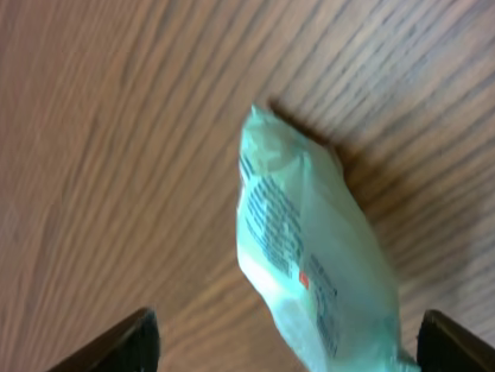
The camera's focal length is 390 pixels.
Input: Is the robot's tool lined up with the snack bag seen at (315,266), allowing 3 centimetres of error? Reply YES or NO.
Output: YES
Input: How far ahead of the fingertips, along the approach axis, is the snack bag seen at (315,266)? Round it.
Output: About 0.04 metres along the axis.
